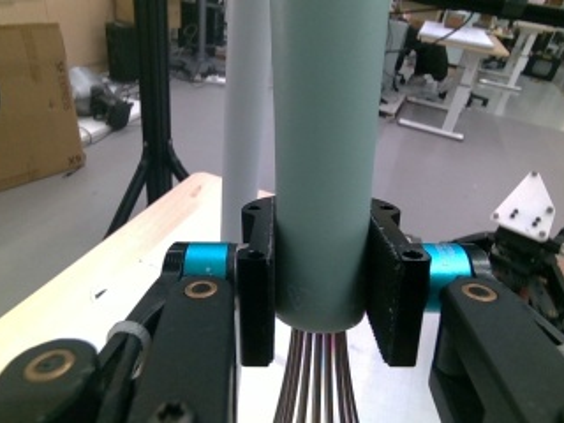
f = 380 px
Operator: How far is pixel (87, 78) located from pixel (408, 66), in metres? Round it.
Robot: ~3.20 m
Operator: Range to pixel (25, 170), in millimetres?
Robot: 1646 mm from the camera.
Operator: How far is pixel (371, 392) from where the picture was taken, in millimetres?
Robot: About 420 mm from the camera.
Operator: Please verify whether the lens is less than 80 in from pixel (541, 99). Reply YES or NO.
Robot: NO
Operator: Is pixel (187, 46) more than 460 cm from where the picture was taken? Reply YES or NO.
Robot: NO
